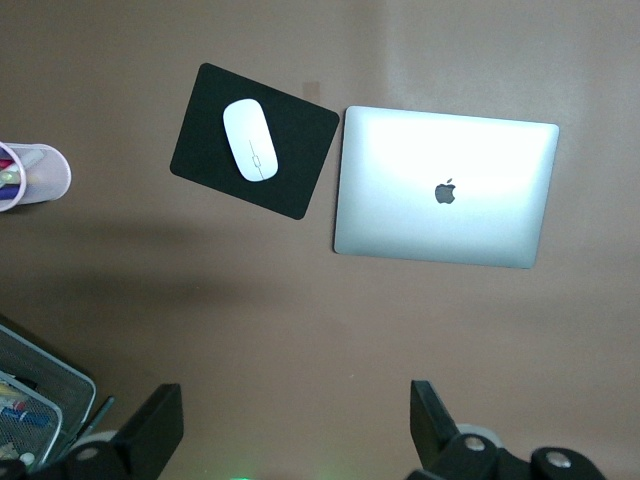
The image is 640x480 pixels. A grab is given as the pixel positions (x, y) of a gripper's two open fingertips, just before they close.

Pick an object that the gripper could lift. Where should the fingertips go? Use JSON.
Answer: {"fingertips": [[226, 148], [277, 132]]}

